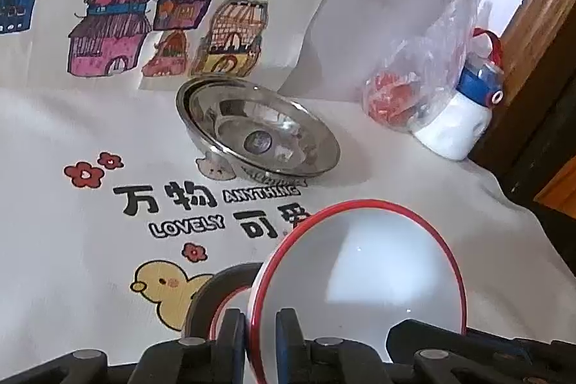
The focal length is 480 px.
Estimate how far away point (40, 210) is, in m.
0.32
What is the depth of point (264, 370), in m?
0.14
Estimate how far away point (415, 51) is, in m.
0.61
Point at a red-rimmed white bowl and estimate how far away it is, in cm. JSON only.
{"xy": [361, 268], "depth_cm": 17.2}
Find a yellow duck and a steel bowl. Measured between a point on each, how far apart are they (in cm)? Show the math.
Yellow duck: pixel (160, 283), depth ≈ 31.5 cm
Steel bowl: pixel (243, 126), depth ≈ 49.2 cm
Offset across the image ≈ 14.2 cm
Depth offset = 49.2 - 31.5 = 17.7 cm
Distance = sqrt(offset across the image^2 + depth offset^2) = sqrt(14.2^2 + 17.7^2) = 22.7 cm
